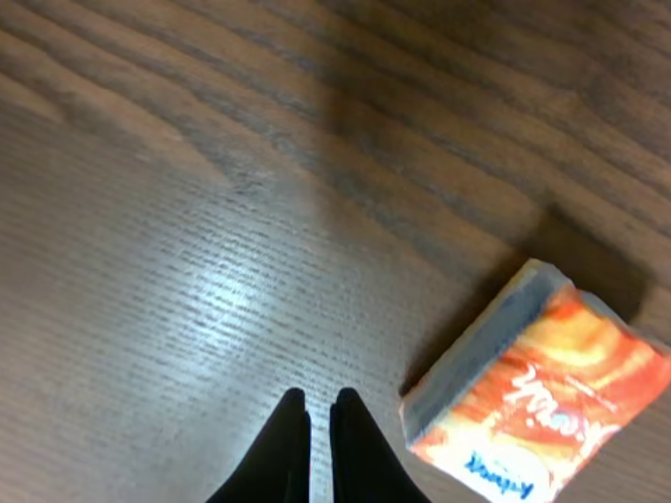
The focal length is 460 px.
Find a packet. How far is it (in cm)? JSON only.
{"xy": [545, 377], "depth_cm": 13.0}
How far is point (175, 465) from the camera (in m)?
0.186
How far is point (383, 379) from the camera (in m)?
0.171
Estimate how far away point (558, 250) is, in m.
0.154
